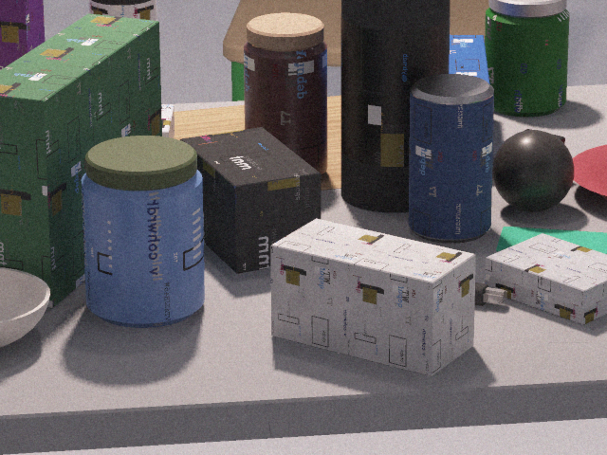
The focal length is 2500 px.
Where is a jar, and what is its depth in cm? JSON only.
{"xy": [143, 231], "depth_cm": 179.2}
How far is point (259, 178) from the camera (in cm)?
190.9
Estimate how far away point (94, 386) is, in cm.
173.4
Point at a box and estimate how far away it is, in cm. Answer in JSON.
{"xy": [552, 277], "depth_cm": 184.0}
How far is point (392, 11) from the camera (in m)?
1.976
